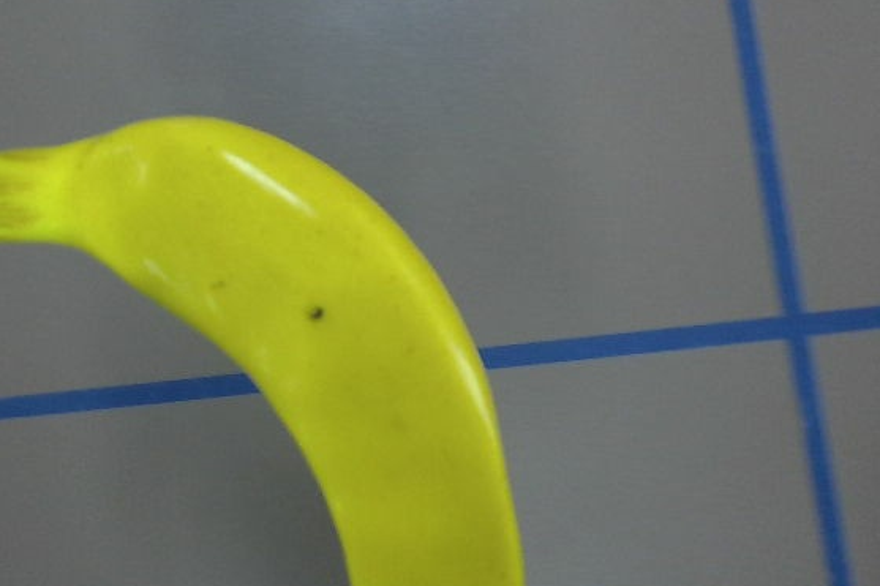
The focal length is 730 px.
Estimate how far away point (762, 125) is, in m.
0.323
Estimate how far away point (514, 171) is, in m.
0.336
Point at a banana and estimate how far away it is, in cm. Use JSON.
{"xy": [231, 226], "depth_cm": 12.2}
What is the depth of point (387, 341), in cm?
11.9
